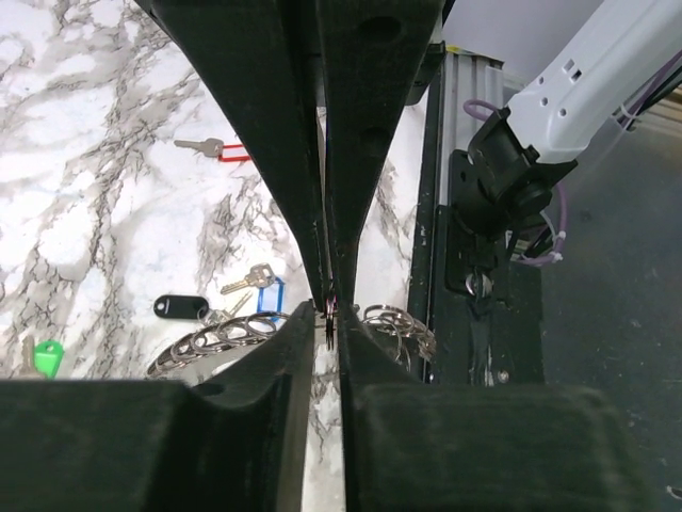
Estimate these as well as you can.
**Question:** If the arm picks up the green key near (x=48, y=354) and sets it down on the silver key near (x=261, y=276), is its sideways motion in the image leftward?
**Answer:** no

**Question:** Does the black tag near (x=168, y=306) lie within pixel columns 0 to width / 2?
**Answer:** yes

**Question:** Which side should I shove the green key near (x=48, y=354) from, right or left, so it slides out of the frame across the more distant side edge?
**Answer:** left

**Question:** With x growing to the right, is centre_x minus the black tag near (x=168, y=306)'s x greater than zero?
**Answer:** yes

